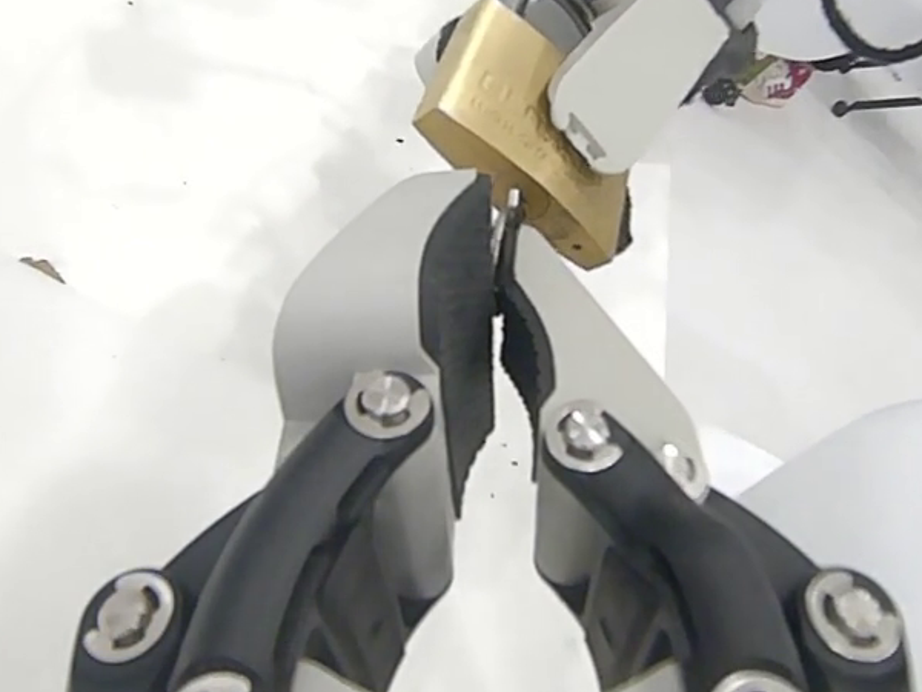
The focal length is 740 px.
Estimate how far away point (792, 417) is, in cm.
161.8
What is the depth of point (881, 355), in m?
2.04
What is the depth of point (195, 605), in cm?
7.3
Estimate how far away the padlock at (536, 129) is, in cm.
14.0
